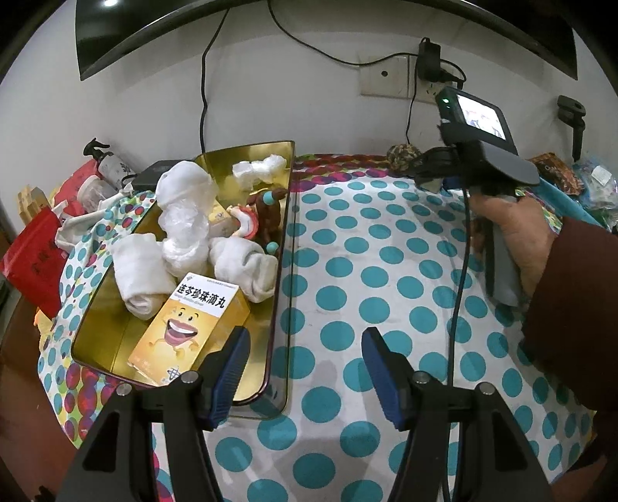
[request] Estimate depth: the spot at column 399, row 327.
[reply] 16.7 cm.
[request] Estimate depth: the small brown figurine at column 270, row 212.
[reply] 20.4 cm.
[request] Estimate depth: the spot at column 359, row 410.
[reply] 12.8 cm.
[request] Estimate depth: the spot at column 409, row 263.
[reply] 21.0 cm.
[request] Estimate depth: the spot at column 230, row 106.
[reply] 35.3 cm.
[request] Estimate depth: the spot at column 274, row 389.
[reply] 11.1 cm.
